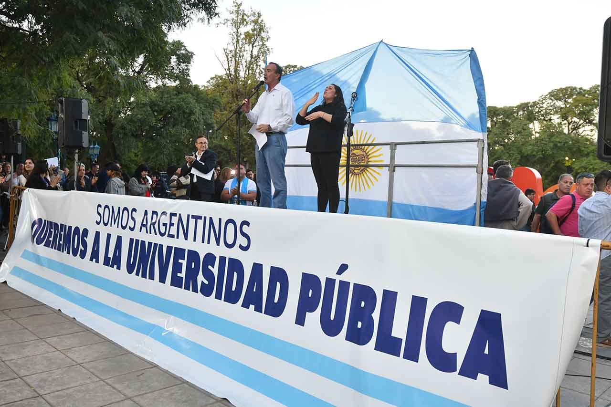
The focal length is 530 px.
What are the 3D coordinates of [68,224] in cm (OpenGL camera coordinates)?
(-276, -25, -612)

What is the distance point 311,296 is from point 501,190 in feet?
15.5

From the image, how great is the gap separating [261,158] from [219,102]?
31751mm

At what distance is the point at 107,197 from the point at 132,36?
692 cm

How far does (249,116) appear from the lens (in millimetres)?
6766

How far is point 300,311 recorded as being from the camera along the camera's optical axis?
10.7 ft

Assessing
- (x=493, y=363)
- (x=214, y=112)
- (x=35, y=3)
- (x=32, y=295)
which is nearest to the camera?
(x=493, y=363)

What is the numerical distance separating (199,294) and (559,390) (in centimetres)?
264

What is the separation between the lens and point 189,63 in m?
38.2

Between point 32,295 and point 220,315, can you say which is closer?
point 220,315

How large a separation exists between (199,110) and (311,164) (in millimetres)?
30241

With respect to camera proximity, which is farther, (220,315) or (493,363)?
(220,315)

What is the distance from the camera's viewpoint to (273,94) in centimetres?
663

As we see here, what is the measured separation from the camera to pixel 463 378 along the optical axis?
96.5 inches

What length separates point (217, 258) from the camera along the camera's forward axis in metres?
4.02

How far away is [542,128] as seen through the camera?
50594 millimetres

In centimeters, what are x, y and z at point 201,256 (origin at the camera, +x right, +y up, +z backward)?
(-83, -42, -418)

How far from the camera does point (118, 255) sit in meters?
5.17

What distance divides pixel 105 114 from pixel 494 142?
3802 cm

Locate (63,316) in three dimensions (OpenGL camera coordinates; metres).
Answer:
(-2.52, -1.17, -5.46)

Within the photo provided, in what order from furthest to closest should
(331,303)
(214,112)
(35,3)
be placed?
(214,112) → (35,3) → (331,303)

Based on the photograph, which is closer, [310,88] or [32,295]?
[32,295]

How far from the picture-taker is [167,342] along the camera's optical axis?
4.20 meters
